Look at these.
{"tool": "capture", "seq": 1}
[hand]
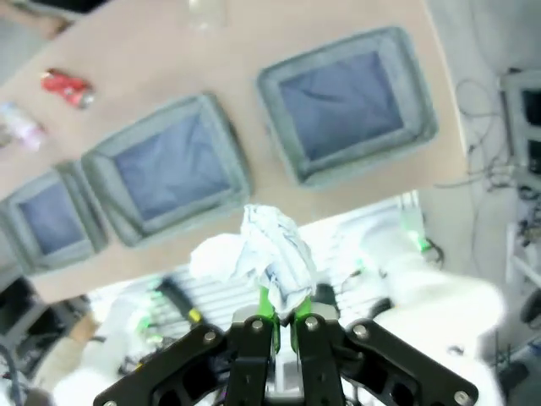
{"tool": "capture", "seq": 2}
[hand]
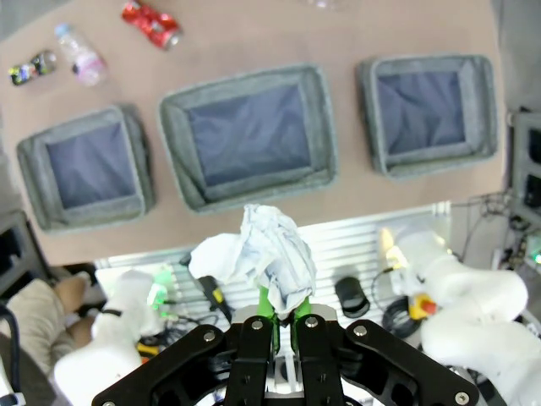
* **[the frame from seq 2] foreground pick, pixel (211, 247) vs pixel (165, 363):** pixel (165, 363)
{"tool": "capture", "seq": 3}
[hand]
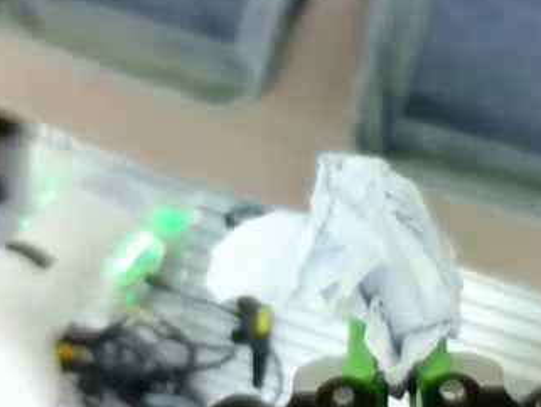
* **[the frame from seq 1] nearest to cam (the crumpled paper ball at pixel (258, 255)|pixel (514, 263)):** crumpled paper ball at pixel (258, 255)
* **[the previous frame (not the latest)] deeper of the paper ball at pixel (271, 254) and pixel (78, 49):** pixel (78, 49)
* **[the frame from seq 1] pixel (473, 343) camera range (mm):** 406
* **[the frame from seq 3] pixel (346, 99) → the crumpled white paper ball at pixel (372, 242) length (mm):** 407
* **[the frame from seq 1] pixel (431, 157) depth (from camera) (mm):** 579
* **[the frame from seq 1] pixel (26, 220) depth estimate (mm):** 638
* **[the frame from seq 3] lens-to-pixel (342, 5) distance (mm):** 491
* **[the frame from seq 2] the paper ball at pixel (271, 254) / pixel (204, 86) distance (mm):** 431
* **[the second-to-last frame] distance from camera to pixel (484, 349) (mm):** 406
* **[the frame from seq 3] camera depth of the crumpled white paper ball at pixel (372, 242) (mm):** 129
